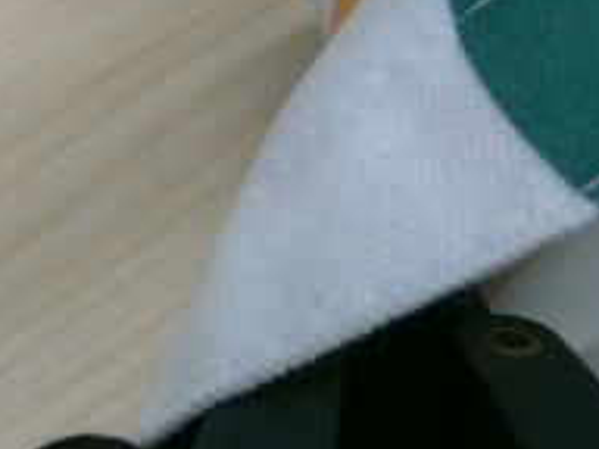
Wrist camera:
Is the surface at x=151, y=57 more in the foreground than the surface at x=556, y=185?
No
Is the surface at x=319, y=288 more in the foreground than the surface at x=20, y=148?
Yes
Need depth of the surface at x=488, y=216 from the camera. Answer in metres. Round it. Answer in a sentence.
The surface at x=488, y=216 sits about 0.07 meters away.
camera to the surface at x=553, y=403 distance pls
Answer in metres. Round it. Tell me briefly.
Depth: 0.06 meters.
